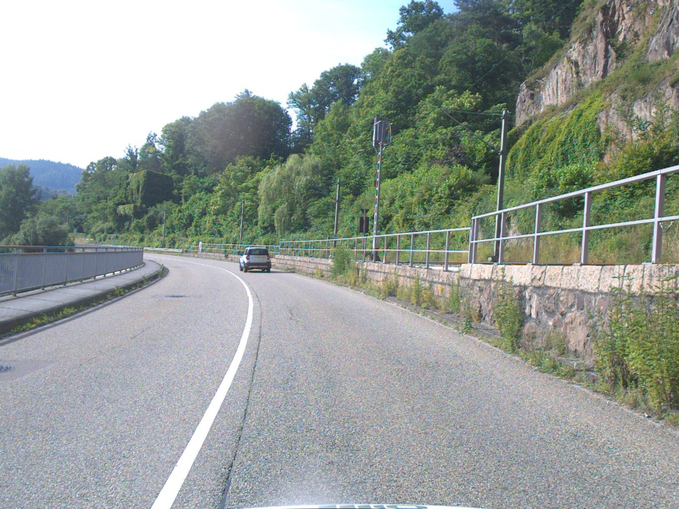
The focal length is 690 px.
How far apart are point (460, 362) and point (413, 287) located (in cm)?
845

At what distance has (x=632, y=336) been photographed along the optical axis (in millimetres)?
7148

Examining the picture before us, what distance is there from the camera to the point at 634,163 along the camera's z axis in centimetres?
2600

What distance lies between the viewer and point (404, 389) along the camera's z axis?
7788mm

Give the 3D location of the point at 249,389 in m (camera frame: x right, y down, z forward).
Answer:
(-1.02, 1.45, 7.73)

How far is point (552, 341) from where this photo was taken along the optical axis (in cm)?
1017

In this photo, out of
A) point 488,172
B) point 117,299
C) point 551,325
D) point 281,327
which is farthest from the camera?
point 488,172

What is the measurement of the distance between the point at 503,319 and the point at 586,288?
250 cm

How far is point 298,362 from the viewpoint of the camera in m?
9.63

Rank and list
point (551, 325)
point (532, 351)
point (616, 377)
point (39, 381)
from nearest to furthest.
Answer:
1. point (616, 377)
2. point (39, 381)
3. point (532, 351)
4. point (551, 325)

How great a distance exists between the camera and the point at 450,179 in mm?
50591

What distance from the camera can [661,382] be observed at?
22.2ft

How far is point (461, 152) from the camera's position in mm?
60310

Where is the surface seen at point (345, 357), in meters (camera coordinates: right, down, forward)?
(0.09, 1.42, 9.96)

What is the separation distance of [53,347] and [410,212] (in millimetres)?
45476

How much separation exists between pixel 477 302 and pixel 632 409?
7.50 metres

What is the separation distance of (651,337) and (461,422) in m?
2.23

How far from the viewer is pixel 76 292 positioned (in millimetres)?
19895

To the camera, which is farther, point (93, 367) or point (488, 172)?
point (488, 172)

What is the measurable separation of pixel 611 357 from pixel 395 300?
1275 cm

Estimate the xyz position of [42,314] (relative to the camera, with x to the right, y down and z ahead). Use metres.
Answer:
(-6.11, 1.17, 14.09)

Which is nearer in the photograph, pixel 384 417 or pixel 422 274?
pixel 384 417

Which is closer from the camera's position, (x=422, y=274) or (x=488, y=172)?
(x=422, y=274)
